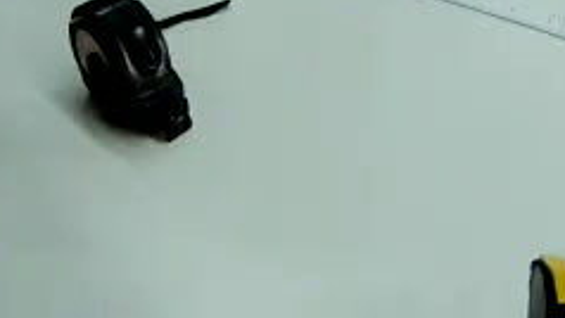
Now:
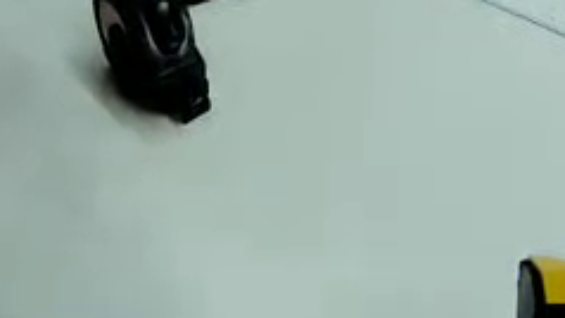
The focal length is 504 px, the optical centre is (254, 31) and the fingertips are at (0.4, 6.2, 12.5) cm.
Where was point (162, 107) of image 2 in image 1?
[145, 128]
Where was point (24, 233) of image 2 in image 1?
[14, 261]
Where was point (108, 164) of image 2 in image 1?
[93, 188]
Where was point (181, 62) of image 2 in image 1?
[160, 84]
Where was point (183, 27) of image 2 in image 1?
[160, 50]
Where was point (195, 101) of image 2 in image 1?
[176, 120]
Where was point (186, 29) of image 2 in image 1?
[162, 52]
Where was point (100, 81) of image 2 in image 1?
[80, 108]
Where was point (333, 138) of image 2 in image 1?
[313, 144]
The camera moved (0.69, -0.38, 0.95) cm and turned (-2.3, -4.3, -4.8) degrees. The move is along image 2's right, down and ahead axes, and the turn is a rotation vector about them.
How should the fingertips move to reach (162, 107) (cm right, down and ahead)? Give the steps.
Same point in image 1: (145, 128)
Lens distortion: too large to triangulate
Depth: about 32.5 cm
Right of the camera = (x - centre x) * depth / focal length = (162 - 254) * 32.5 / 504 = -5.9 cm
Down from the camera = (y - centre y) * depth / focal length = (107 - 31) * 32.5 / 504 = 4.9 cm
From the fingertips = (right, down, depth) - fingertips = (-5.9, 4.9, 32.5) - (0.4, 6.2, 12.5) = (-6.3, -1.3, 20.0) cm
Would the fingertips close on that exact spot? no
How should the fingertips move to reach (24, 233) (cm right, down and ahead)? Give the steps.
Same point in image 1: (14, 261)
Lens distortion: too large to triangulate
Depth: about 23.9 cm
Right of the camera: about -12.6 cm
Down from the camera: about 11.1 cm
From the fingertips = (right, down, depth) - fingertips = (-12.6, 11.1, 23.9) - (0.4, 6.2, 12.5) = (-13.0, 4.9, 11.4) cm
Would the fingertips close on that exact spot? no
